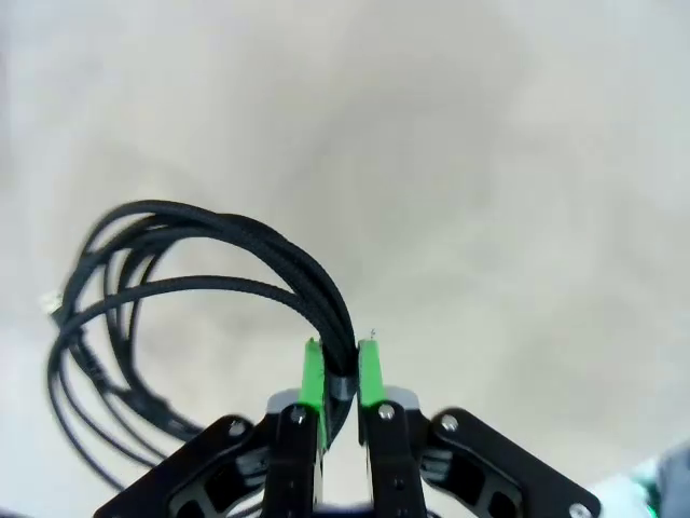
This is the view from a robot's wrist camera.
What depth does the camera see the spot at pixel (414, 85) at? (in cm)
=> 21.6 centimeters
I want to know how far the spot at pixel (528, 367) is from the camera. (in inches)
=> 10.3 inches
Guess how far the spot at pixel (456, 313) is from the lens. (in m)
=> 0.252 meters
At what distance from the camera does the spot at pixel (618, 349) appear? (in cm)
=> 26.1 centimeters
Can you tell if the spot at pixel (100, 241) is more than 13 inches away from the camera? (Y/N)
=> N
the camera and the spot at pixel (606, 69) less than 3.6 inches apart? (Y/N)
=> N
